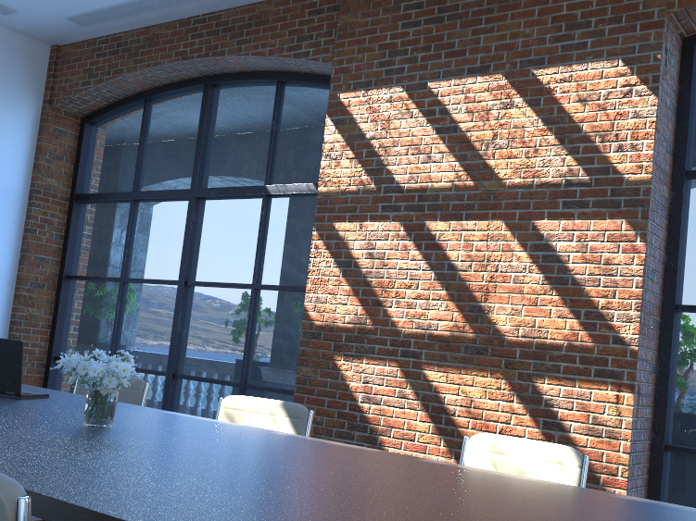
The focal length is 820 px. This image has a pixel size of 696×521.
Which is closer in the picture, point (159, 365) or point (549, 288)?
point (549, 288)

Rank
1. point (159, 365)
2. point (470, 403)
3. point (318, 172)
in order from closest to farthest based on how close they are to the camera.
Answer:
point (470, 403) → point (318, 172) → point (159, 365)

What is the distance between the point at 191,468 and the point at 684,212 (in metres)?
3.70

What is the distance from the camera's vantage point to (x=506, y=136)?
17.2 ft

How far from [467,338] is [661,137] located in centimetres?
166

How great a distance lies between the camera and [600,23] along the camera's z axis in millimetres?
4988

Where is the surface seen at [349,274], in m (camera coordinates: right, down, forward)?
(0.01, 0.10, 5.79)

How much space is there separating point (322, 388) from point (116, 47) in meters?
4.12

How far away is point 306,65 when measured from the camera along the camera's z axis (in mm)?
6612

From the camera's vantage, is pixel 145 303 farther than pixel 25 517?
Yes

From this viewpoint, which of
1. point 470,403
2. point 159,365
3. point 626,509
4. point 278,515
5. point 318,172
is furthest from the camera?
point 159,365

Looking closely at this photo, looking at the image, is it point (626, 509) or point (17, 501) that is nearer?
point (17, 501)

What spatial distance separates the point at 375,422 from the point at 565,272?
1619 millimetres

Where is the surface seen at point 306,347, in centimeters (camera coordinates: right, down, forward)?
(-30, 63, 591)

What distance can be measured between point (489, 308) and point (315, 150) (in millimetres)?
2386

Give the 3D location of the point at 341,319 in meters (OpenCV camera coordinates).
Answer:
(-0.05, 0.42, 5.77)

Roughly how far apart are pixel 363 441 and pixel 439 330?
0.93 metres

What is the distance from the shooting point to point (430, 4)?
5762mm

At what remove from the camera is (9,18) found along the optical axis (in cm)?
788

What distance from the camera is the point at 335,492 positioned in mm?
2195

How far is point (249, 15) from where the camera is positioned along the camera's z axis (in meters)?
6.87

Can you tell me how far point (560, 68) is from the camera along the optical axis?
201 inches

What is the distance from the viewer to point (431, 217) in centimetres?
547
